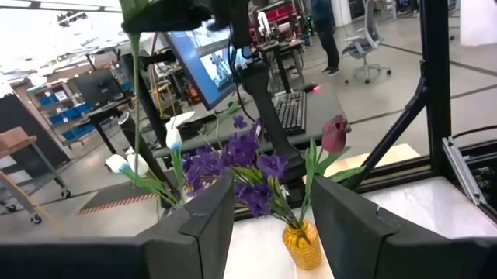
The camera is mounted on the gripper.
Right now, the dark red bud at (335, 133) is 270 millimetres from the gripper tips.
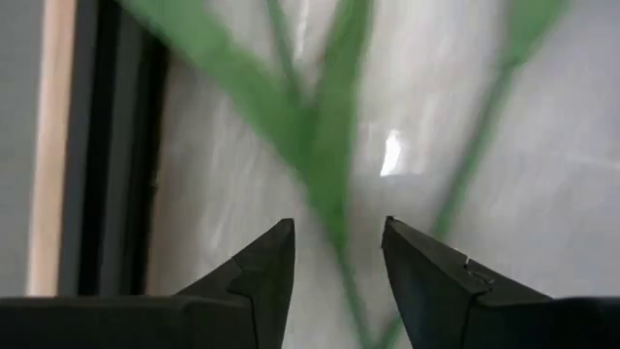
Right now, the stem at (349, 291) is 24 millimetres from the gripper tips.
